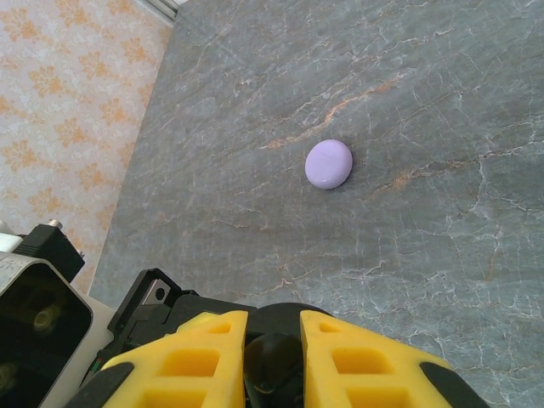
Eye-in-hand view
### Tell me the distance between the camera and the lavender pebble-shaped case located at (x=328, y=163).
0.318 metres.

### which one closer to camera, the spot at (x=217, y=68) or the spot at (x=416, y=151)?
The spot at (x=416, y=151).

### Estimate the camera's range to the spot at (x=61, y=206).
0.650 metres.

